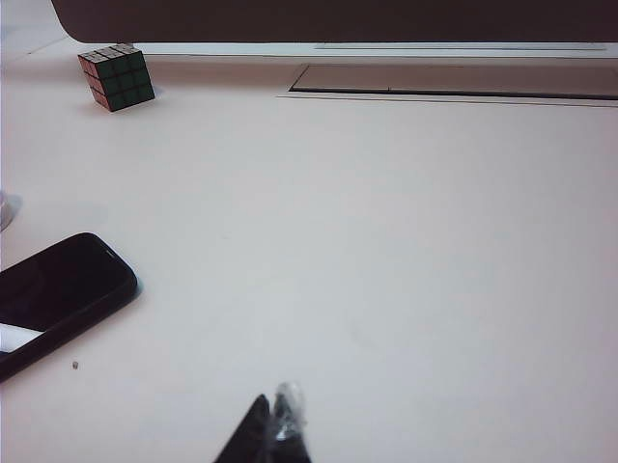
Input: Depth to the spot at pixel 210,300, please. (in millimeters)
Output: 277 millimeters
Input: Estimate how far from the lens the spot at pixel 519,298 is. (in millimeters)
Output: 262 millimeters
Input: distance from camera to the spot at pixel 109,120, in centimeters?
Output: 51.8 centimeters
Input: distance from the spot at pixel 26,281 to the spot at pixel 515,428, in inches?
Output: 11.7 inches
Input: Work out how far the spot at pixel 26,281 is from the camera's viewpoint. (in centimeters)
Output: 28.7 centimeters
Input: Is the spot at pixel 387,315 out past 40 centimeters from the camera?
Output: nope
